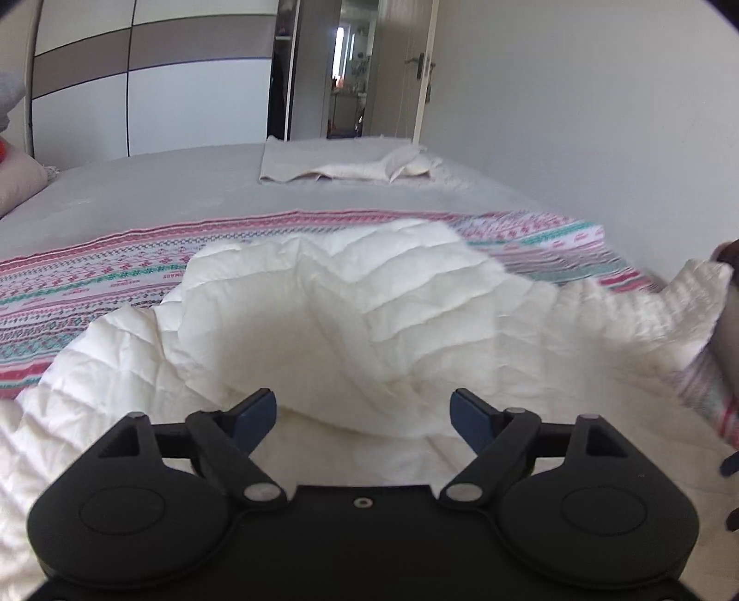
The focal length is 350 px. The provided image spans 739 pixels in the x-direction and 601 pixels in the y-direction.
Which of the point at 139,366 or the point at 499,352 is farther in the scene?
the point at 499,352

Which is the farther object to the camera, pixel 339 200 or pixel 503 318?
pixel 339 200

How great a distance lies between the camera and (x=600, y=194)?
3.463 feet

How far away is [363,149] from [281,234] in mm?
755

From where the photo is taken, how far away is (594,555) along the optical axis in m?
0.035

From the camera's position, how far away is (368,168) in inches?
30.14

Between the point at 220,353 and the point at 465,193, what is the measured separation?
746 mm

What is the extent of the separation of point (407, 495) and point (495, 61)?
6.371ft

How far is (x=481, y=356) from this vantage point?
0.868 feet

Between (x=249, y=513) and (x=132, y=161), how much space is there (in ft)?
4.331

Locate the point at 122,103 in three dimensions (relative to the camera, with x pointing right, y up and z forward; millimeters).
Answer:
(-1379, 1206, 1342)

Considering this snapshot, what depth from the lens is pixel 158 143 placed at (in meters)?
1.585

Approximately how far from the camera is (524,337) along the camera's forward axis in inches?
11.58

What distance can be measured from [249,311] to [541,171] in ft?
5.017

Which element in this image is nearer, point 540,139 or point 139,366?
point 139,366

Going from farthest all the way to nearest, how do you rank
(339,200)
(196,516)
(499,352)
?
1. (339,200)
2. (499,352)
3. (196,516)

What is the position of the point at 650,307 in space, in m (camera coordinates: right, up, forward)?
(0.432, 0.006, 0.375)

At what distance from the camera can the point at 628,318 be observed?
33.8cm

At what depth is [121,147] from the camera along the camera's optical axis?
149.6 cm

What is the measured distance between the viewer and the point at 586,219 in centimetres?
114.4

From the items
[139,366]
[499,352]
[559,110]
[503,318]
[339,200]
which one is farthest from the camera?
[559,110]

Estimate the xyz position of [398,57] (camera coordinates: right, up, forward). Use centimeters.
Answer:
(26.7, 178.5, 190.9)

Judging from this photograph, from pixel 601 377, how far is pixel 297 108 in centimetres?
383.9
